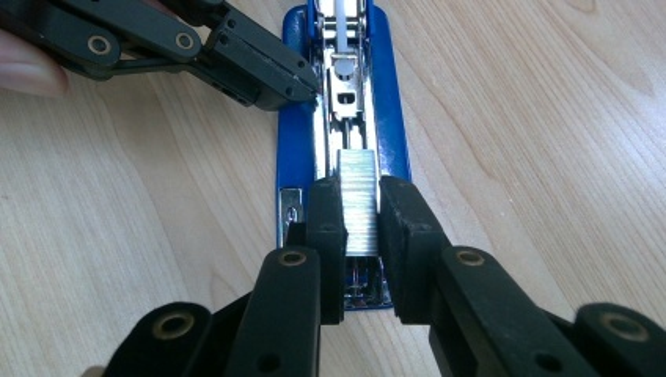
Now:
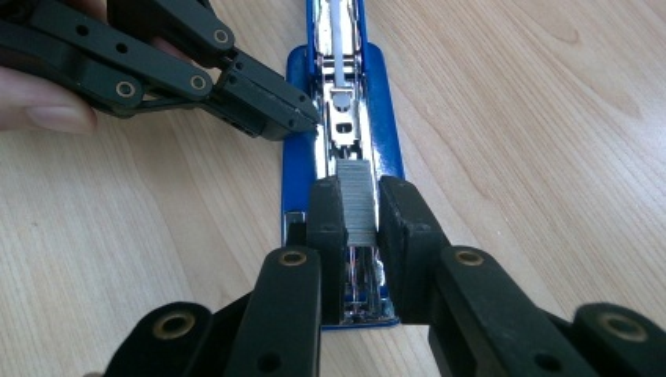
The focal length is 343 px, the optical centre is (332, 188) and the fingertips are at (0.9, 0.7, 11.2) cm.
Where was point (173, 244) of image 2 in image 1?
[159, 221]
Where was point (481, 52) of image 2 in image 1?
[492, 20]
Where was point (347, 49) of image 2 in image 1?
[351, 10]
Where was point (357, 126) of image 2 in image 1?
[360, 96]
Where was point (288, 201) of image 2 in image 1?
[283, 177]
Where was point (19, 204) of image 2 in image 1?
out of view
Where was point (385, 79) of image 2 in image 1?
[390, 47]
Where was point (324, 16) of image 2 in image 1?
out of view
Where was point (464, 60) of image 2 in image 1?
[473, 28]
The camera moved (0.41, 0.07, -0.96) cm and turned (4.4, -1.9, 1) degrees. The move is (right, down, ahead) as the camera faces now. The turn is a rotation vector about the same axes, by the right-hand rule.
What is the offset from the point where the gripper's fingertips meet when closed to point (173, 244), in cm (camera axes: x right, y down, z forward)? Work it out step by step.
Match in image 1: (159, 221)
Lens distortion: small
Without the rotation = (159, 221) rotated by (-4.4, 1.9, -1) degrees = (172, 250)
Shift in y = 250 - 244 = 6 px, too small to triangulate
Estimated depth: about 15.6 cm
Right of the camera = (x - centre x) * depth / focal length = (173 - 332) * 15.6 / 343 = -7.2 cm
Down from the camera = (y - centre y) * depth / focal length = (244 - 188) * 15.6 / 343 = 2.5 cm
From the fingertips = (right, down, depth) - fingertips = (-7.2, 2.5, 15.6) - (0.9, 0.7, 11.2) = (-8.1, 1.8, 4.4) cm
Would closing now pinch that exact spot? no
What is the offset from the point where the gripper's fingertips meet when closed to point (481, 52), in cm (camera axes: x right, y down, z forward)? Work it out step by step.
Match in image 1: (492, 20)
Lens distortion: small
Without the rotation = (492, 20) rotated by (-4.4, 1.9, -1) degrees = (498, 46)
Shift in x = 498 - 481 = 17 px
Pixels from centre = 498 - 332 = 166 px
Depth = (focal length * move right - pixels from centre * move ahead) / shift = (343 * 0.41 - 166 * (-0.96)) / 17 = (140.63 - (-159.36)) / 17 = 299.99 / 17 = 17.6 cm
Right of the camera = (x - centre x) * depth / focal length = (481 - 332) * 17.6 / 343 = 7.6 cm
Down from the camera = (y - centre y) * depth / focal length = (52 - 188) * 17.6 / 343 = -7.0 cm
From the fingertips = (right, down, depth) - fingertips = (7.6, -7.0, 17.6) - (0.9, 0.7, 11.2) = (6.7, -7.7, 6.4) cm
Would closing now pinch that exact spot? no
